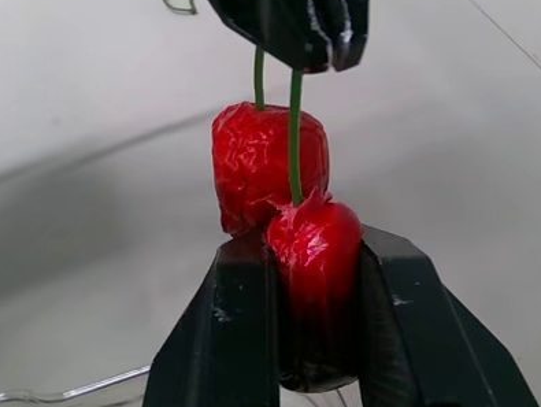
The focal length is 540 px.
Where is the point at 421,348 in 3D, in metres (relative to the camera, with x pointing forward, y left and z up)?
(0.062, -0.017, -0.017)

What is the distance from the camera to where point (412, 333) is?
63mm

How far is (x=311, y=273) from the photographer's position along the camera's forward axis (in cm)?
7.7

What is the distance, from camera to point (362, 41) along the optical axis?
0.062 metres

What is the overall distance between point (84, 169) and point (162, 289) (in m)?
0.097

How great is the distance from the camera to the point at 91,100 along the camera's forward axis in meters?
0.343

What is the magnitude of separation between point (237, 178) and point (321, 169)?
0.047ft

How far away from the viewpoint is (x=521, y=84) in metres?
0.311

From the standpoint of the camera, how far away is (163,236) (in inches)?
11.04

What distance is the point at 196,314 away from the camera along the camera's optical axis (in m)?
0.071

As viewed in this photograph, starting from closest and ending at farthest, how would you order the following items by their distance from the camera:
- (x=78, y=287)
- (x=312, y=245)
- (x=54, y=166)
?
(x=312, y=245), (x=78, y=287), (x=54, y=166)

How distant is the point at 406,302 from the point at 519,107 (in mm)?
273

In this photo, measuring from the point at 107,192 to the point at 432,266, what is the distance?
254 mm

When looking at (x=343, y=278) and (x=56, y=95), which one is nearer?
(x=343, y=278)

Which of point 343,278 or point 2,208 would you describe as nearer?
point 343,278

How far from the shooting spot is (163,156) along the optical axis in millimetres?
310

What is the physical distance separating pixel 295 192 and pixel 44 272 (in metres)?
0.231

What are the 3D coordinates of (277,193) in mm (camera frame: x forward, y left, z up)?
(87, -1, 2)

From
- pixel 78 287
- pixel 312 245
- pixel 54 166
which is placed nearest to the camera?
pixel 312 245

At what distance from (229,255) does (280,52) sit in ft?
0.098

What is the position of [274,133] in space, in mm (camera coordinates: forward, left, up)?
(87, -1, 11)

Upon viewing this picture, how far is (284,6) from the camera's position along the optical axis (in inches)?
2.54

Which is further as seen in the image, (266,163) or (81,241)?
(81,241)
